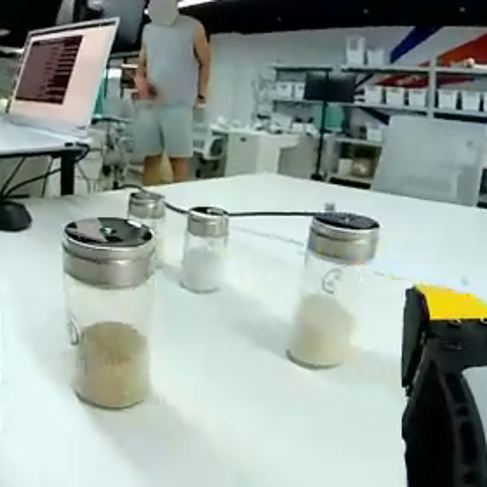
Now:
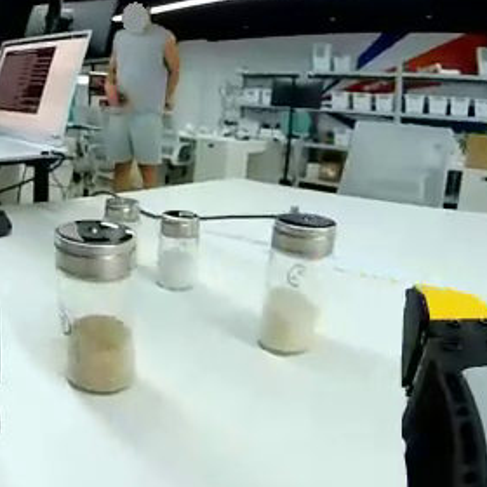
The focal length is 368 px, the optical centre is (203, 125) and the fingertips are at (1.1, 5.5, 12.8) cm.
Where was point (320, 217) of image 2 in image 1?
[362, 218]
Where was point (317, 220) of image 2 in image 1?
[359, 220]
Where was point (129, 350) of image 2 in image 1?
[144, 360]
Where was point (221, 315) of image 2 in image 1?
[248, 321]
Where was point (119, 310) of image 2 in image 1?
[133, 317]
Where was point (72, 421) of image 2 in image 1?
[77, 437]
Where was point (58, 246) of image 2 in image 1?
[66, 248]
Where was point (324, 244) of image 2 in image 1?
[366, 248]
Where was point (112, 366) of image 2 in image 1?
[124, 379]
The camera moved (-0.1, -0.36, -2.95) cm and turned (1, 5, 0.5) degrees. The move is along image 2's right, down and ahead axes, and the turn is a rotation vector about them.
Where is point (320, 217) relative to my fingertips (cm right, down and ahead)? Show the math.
Same point in image 1: (362, 218)
Lens distortion: too large to triangulate
Depth ≈ 30.7 cm
Right of the camera ≈ 10.4 cm
Down from the camera ≈ 8.2 cm
Offset = (right, down, depth) − fingertips = (10.4, 8.2, 30.7) − (1.1, 5.5, 12.8) = (9.3, 2.7, 17.9) cm
If I closed now, would that point be between the fingertips? no
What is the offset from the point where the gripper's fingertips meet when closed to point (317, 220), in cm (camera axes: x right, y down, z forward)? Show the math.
Same point in image 1: (359, 220)
Lens distortion: too large to triangulate
Depth ≈ 29.7 cm
Right of the camera ≈ 9.8 cm
Down from the camera ≈ 8.1 cm
Offset = (right, down, depth) − fingertips = (9.8, 8.1, 29.7) − (1.1, 5.5, 12.8) = (8.7, 2.6, 16.9) cm
If I closed now, would that point be between the fingertips? no
